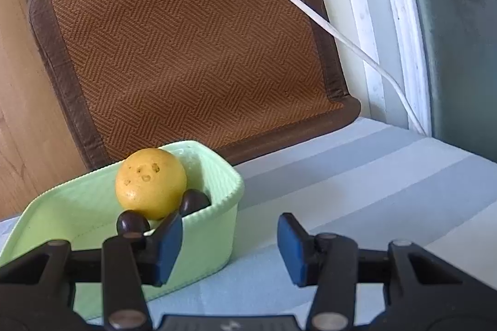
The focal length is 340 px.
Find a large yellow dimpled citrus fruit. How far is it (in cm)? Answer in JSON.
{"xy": [150, 179], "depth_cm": 27.2}
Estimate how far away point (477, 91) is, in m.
0.32
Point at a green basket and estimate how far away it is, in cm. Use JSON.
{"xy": [79, 210], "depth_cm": 31.1}
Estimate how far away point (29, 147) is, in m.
0.42
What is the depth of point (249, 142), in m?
0.44
